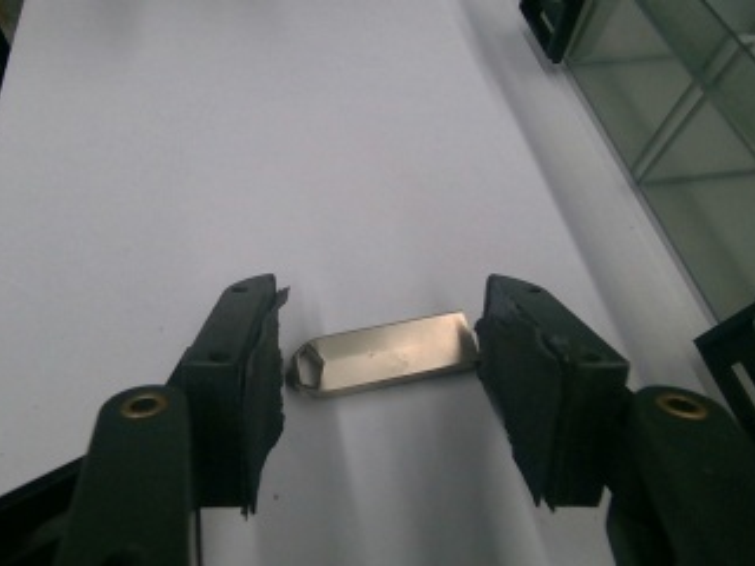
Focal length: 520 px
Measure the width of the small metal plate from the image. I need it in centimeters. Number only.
1.2
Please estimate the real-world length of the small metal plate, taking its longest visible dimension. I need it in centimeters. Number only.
3.9
